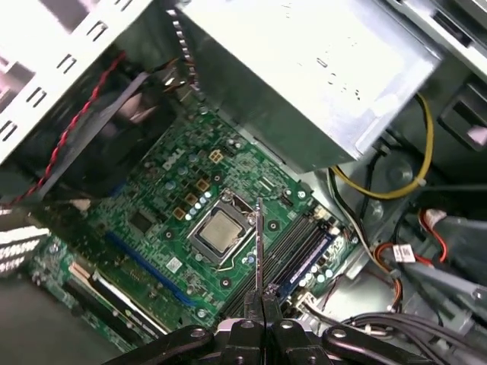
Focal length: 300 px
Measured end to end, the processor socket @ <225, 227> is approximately 2.6 inches.
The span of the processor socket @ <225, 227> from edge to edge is 1.9 inches.
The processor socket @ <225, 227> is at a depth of 11.8 inches.
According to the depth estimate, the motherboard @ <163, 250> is 12.0 inches from the camera.
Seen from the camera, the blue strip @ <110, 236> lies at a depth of 11.7 inches.
